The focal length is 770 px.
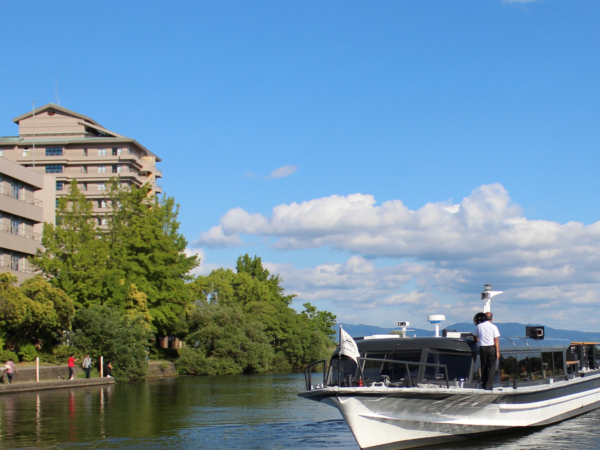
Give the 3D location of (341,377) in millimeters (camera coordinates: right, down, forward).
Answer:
(1022, 3745, 18866)

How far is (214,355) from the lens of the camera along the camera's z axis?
226ft

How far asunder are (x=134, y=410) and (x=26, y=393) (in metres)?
11.6

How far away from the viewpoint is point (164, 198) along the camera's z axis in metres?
74.0

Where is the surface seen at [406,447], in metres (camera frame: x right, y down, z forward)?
(2.52, 5.28, 18.23)

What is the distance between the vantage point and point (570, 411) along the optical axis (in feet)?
87.7

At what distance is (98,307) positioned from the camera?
5383 centimetres

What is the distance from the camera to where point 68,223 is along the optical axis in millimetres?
61389

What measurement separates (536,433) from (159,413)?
13.3m

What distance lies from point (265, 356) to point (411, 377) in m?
53.1

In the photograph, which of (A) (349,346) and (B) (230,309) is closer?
(A) (349,346)

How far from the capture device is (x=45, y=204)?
256 ft

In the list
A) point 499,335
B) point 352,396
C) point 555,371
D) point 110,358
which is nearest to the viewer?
point 352,396

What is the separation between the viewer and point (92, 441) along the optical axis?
19733 millimetres

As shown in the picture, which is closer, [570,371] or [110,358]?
[570,371]

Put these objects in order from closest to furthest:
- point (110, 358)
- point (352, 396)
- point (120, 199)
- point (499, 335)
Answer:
point (352, 396) < point (499, 335) < point (110, 358) < point (120, 199)

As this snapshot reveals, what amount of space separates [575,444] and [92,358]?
39.1 meters

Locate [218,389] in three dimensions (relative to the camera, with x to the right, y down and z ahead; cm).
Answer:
(-466, 946, 4366)

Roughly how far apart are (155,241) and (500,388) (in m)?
51.0

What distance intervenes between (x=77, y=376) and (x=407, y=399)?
36.6 metres

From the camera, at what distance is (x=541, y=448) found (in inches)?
768

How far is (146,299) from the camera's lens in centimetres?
6453

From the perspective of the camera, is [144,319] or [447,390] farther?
[144,319]
